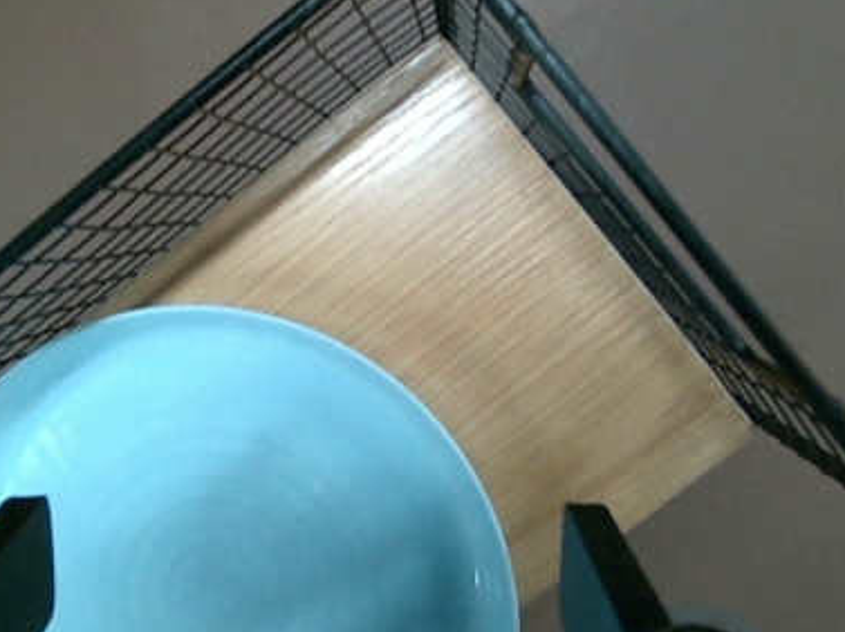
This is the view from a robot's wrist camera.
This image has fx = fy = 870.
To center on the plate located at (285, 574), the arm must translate left.
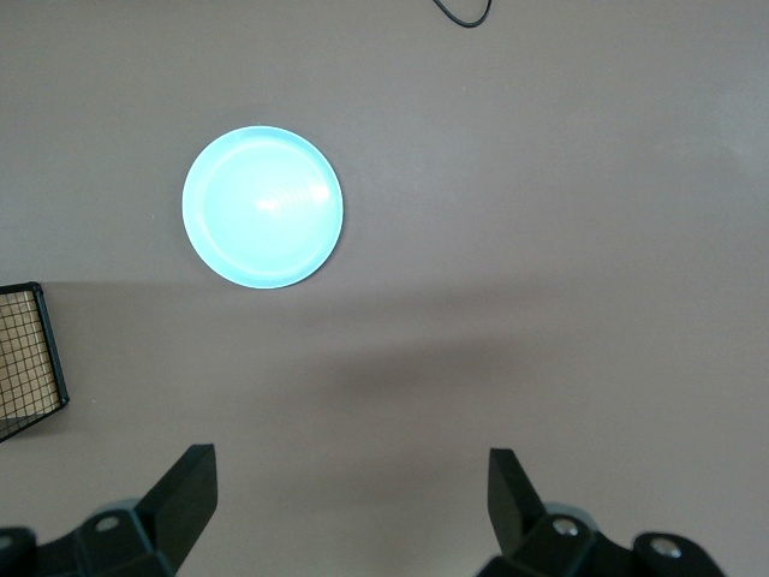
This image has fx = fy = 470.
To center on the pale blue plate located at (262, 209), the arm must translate left.
